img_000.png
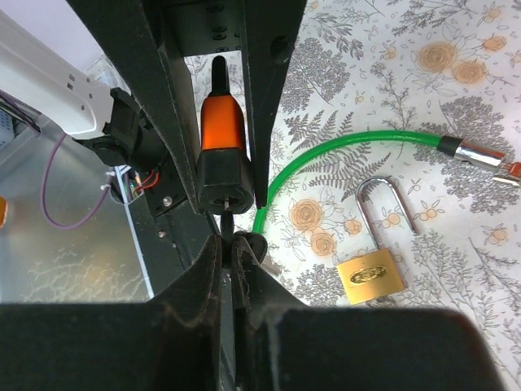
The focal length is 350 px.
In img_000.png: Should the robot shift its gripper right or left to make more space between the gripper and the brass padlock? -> left
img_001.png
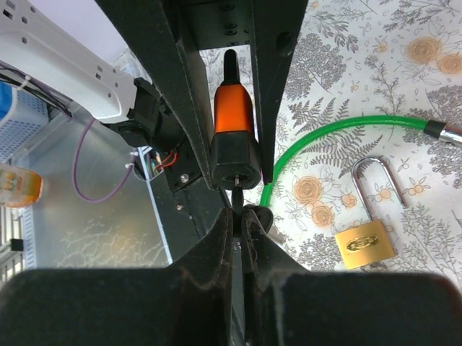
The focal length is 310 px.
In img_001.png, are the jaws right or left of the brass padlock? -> left
